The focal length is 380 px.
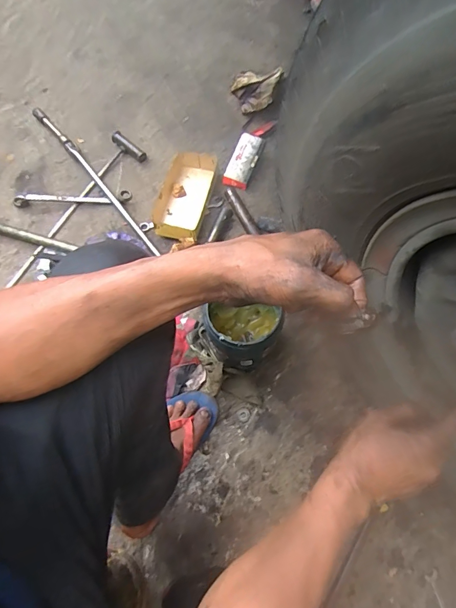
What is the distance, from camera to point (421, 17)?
21.3 cm

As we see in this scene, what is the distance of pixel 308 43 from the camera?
0.32 m

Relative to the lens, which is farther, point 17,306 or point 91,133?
point 91,133

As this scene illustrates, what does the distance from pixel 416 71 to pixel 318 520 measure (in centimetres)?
35.7

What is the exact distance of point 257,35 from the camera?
42.89 inches

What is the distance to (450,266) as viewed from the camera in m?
0.36

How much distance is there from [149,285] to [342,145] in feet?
0.61

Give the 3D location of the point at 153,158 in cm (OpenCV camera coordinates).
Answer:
(-17.4, -33.7, 93.9)

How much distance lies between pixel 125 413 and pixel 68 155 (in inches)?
29.19

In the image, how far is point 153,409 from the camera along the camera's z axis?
466mm

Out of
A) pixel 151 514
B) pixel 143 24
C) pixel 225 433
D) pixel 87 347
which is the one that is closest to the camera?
pixel 87 347

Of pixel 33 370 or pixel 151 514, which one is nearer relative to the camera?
pixel 33 370

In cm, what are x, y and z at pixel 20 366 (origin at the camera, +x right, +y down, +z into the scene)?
(-15.9, 5.0, 29.8)

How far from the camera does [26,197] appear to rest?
2.886 ft

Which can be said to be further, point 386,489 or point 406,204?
point 386,489

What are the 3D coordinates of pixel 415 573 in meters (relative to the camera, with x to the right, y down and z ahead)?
(0.320, 0.461, 0.611)

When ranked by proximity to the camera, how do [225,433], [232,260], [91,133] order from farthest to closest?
[91,133] → [225,433] → [232,260]

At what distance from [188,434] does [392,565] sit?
1.364 ft

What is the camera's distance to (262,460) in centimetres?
69.0

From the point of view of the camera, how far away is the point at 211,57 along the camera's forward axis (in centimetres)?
104.6

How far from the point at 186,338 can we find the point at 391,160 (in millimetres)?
552

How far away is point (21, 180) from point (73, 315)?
2.502 feet

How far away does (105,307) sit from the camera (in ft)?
0.99
